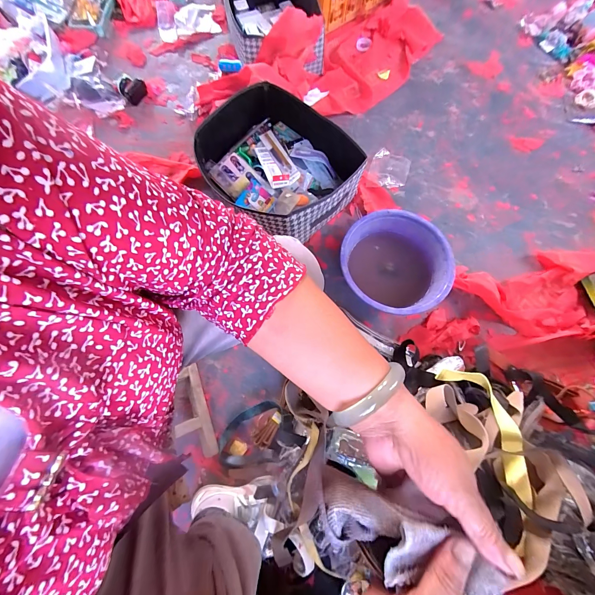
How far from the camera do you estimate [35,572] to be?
0.575 ft

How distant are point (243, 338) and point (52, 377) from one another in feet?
0.455

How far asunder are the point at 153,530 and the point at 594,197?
1447mm

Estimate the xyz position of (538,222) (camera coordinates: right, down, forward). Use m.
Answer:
(0.780, -0.245, 0.929)

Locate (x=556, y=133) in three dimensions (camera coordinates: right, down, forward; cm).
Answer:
(94.9, -60.6, 103.9)

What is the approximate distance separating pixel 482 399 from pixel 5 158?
2.770ft

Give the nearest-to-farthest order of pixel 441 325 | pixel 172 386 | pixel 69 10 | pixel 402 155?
pixel 172 386, pixel 441 325, pixel 402 155, pixel 69 10

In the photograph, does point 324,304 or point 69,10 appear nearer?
point 324,304

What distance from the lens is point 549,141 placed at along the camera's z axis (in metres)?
1.033

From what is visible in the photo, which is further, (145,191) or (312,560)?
(312,560)

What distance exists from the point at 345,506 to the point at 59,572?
0.644 ft

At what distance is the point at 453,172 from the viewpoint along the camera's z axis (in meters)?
0.967

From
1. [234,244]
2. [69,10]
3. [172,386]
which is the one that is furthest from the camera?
[69,10]

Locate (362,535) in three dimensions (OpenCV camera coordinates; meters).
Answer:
(0.051, 0.187, 0.235)

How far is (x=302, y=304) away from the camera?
253 millimetres

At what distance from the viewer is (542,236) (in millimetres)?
922

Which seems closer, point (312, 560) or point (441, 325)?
point (312, 560)

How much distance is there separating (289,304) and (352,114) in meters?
1.065

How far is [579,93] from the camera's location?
1.058 meters

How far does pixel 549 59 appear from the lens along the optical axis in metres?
1.153

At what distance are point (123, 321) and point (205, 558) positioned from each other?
12.49 inches

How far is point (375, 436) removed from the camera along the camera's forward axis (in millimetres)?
243

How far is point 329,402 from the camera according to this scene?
25.4 centimetres
